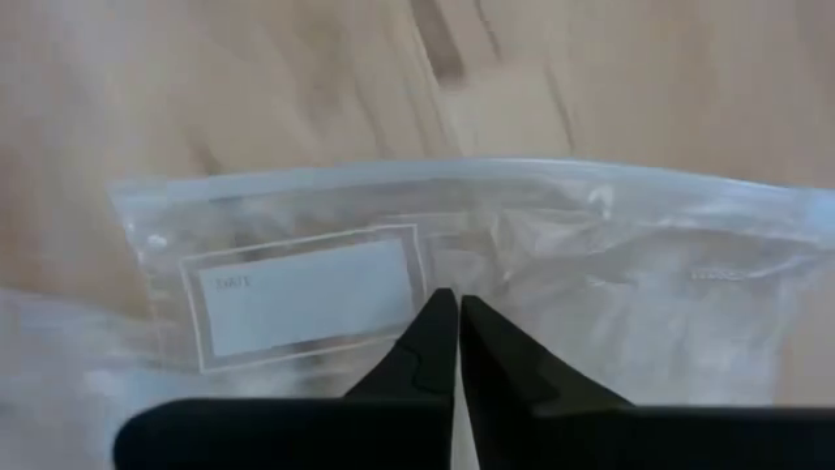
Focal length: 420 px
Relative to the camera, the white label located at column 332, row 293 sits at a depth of 12.2 centimetres.
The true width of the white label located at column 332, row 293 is 2.5 centimetres.
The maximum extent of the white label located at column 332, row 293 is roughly 5.8 centimetres.
